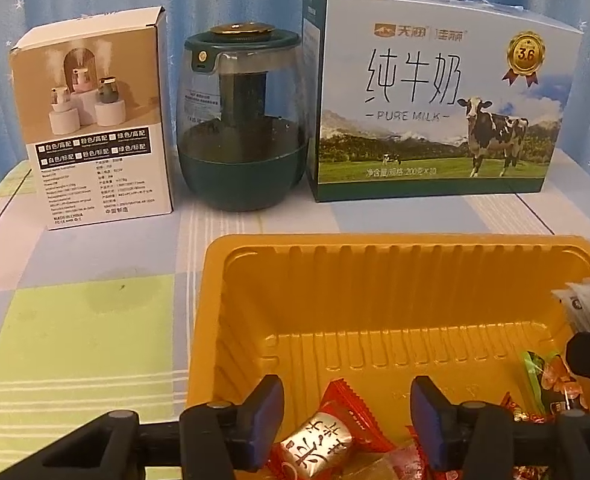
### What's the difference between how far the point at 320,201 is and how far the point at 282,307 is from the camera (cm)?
15.3 centimetres

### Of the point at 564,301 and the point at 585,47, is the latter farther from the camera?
yes

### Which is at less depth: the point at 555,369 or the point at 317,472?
the point at 317,472

